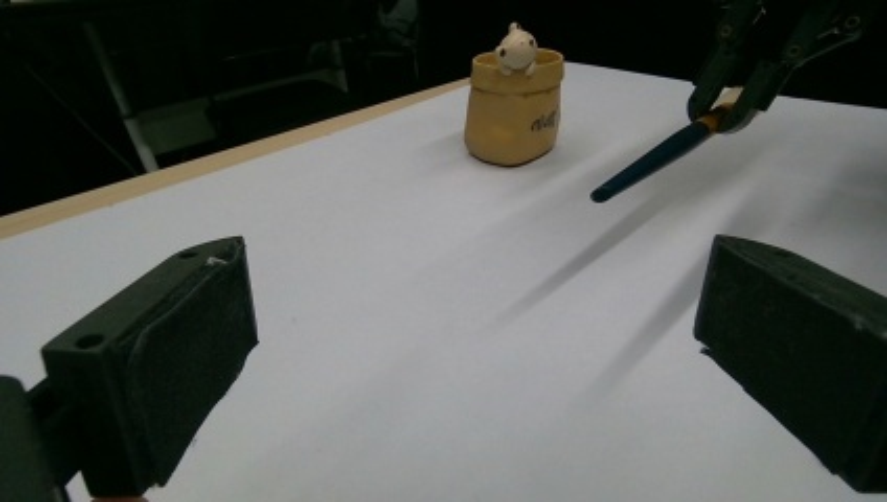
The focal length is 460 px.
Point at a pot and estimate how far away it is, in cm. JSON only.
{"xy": [513, 111], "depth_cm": 35.4}
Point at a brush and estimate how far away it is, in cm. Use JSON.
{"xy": [655, 157], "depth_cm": 21.8}
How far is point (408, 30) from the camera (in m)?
1.84
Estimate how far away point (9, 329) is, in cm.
24.4
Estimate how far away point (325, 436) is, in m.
0.18
